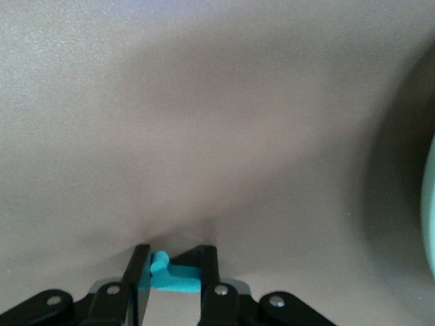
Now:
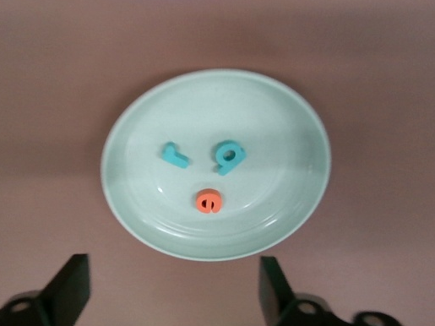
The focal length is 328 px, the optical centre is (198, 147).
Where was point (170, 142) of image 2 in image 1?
out of view
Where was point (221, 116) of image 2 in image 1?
out of view
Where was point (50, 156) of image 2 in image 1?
[284, 241]
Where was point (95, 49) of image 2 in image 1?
out of view
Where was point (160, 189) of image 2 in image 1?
out of view
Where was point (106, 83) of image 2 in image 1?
[373, 58]
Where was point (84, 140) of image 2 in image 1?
[343, 189]
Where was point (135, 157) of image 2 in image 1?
out of view
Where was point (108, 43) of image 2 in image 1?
out of view
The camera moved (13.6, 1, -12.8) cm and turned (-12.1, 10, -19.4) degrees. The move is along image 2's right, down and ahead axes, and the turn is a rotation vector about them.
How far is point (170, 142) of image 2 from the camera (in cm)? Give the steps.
Match in image 1: out of view, so can't triangulate
Depth by eye ≈ 28.9 cm
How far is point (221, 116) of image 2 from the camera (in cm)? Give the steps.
Match in image 1: out of view, so can't triangulate
Depth by eye ≈ 28.0 cm
